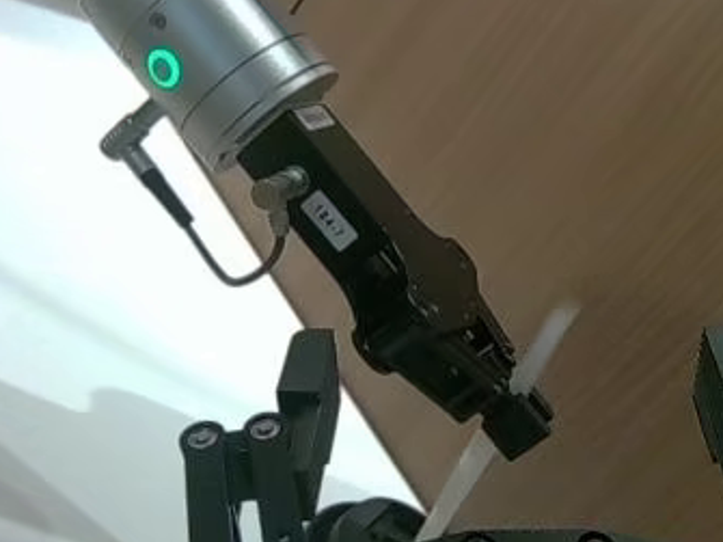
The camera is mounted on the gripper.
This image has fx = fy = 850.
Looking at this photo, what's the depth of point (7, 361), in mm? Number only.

486

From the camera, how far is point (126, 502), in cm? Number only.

45.7

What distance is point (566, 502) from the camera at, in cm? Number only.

52.8

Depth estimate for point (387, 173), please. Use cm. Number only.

66.1

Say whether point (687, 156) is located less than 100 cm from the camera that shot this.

Yes.

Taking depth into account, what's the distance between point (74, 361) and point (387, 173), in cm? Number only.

26.9

